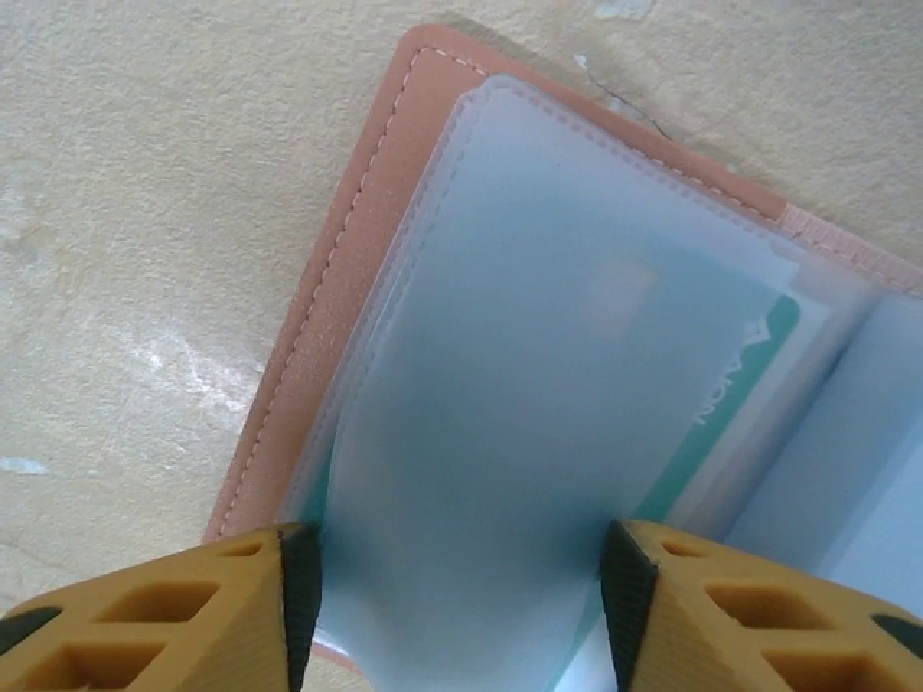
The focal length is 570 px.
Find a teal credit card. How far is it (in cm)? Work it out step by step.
Location: (767, 335)
Edges: (643, 518), (791, 297)
Span in the image = √((791 − 643)² + (518 − 297)²) = 266 px
True span ≈ 3.9 cm
Distance = focal length × true span ÷ span in the image = 570 × 3.9 ÷ 266 = 8.4 cm
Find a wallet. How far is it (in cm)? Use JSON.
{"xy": [558, 327], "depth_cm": 8.1}
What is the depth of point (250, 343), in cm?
9.5
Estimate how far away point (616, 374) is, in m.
0.082
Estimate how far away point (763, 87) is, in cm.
8.0
